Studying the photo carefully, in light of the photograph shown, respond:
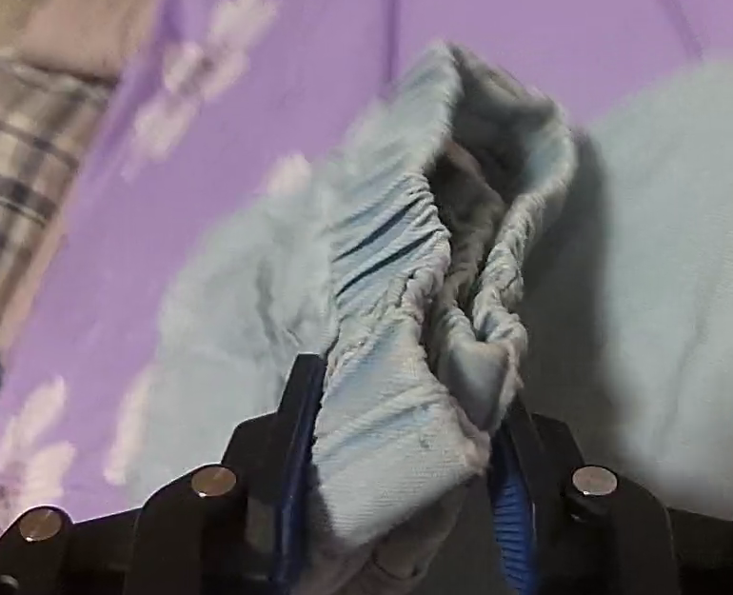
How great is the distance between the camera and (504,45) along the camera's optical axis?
25.3cm

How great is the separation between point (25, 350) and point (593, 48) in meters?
0.590

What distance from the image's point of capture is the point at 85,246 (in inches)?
22.60

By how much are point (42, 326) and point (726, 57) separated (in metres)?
0.611

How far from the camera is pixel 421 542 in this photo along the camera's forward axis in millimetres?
105

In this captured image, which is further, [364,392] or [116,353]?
[116,353]

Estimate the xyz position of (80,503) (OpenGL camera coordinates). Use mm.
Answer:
(-173, -128, -312)

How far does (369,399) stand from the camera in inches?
3.79

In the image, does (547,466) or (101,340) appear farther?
(101,340)

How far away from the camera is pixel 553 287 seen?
0.531 feet

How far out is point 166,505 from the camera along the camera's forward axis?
0.252 feet

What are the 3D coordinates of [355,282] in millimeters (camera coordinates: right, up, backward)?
(-2, 3, -119)

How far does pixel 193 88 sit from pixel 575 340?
0.556 meters

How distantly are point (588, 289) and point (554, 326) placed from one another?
1.4cm

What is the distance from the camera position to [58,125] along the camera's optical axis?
0.819 metres

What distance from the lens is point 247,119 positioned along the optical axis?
17.01 inches

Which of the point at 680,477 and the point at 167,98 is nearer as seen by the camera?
the point at 680,477

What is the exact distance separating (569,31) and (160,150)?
442 millimetres

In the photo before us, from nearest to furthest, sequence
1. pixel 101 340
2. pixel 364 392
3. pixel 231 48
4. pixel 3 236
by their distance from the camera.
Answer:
pixel 364 392
pixel 101 340
pixel 231 48
pixel 3 236

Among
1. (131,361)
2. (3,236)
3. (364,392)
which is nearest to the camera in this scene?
(364,392)

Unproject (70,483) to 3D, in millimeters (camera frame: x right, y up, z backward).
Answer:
(-191, -125, -335)

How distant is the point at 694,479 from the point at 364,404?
8.0cm

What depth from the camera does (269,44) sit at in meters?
0.493
